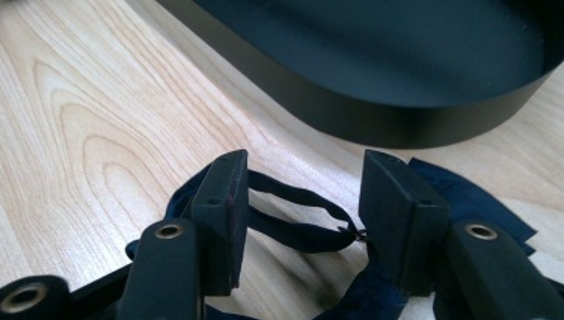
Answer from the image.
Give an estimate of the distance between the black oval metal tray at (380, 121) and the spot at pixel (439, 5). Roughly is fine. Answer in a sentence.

They're about 4 inches apart.

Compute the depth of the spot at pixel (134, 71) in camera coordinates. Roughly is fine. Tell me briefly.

Estimated at 7 inches.

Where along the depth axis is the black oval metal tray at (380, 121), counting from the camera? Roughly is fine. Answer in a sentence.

Its depth is about 5 inches.

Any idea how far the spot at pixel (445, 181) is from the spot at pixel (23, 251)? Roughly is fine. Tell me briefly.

approx 7 inches

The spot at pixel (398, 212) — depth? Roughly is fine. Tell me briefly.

Estimated at 3 inches.

